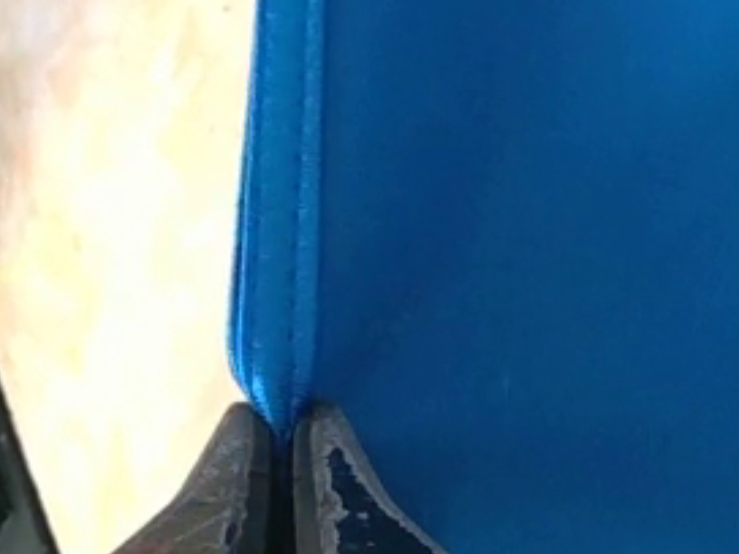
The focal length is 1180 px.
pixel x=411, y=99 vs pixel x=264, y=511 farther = pixel x=411, y=99
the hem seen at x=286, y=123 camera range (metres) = 0.145
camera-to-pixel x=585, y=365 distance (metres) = 0.160
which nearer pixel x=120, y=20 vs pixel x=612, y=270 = pixel x=612, y=270
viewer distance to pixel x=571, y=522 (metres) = 0.158
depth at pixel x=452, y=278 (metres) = 0.157
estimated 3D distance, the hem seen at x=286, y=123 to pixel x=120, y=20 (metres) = 0.184
